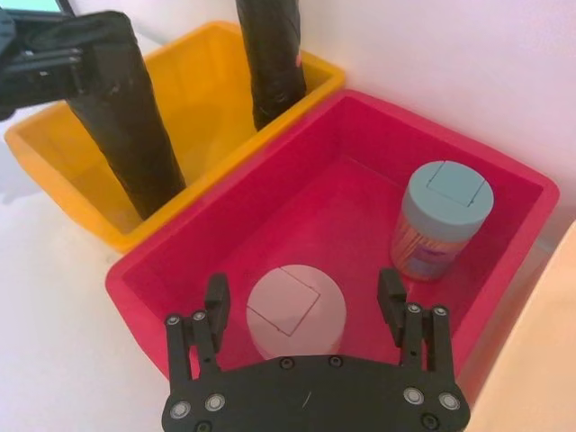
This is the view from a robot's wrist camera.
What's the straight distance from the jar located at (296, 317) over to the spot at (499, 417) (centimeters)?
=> approximately 15.5 cm
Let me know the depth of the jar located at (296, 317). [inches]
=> approximately 6.7 in
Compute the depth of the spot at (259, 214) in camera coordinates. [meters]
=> approximately 0.291 m
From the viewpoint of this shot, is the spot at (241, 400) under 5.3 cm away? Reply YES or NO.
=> NO
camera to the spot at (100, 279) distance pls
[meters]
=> approximately 0.285 m
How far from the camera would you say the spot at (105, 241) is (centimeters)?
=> approximately 22.3 cm
